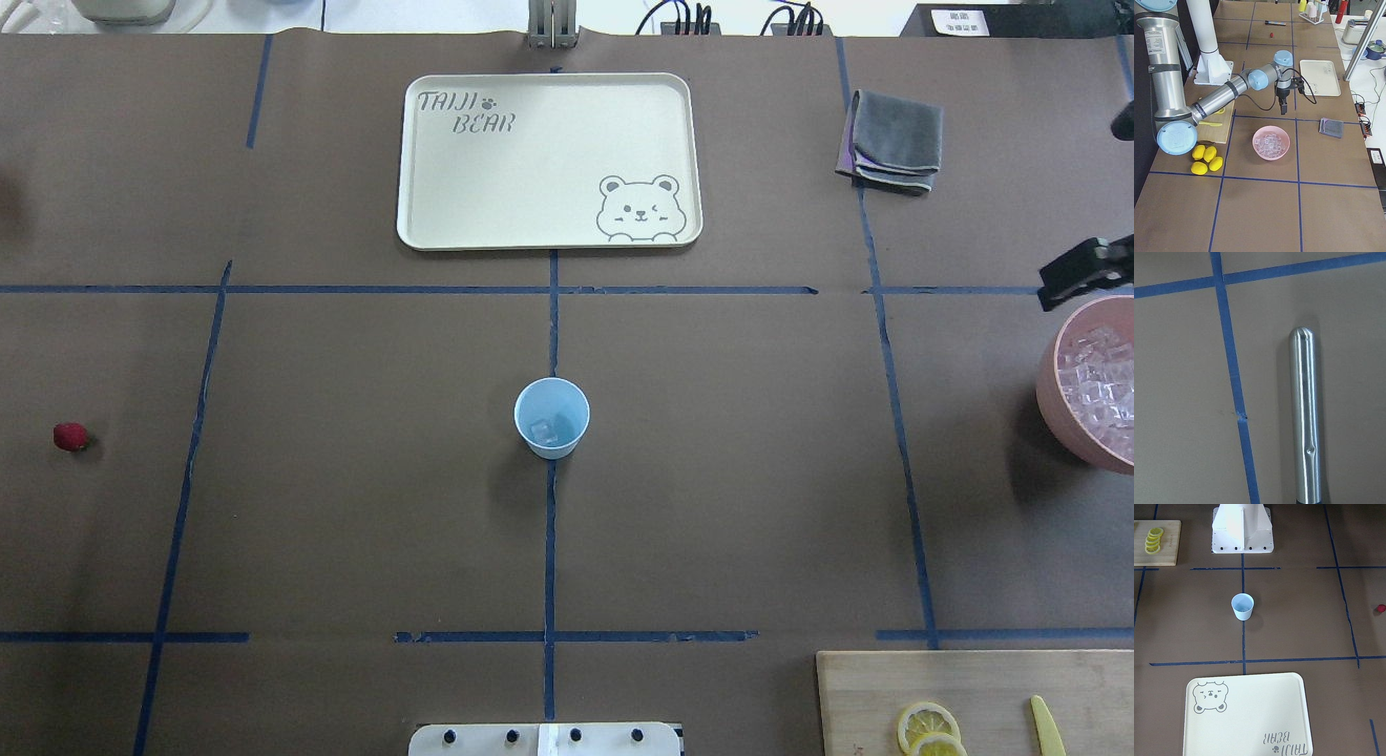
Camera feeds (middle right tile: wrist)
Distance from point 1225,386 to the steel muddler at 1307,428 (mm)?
Straight line: 91mm.
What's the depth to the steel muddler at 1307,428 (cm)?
The depth is 30cm.
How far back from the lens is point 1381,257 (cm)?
Its depth is about 31cm.
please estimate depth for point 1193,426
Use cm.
Maybe 30cm.
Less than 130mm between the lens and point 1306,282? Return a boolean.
false
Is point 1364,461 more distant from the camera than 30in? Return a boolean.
false
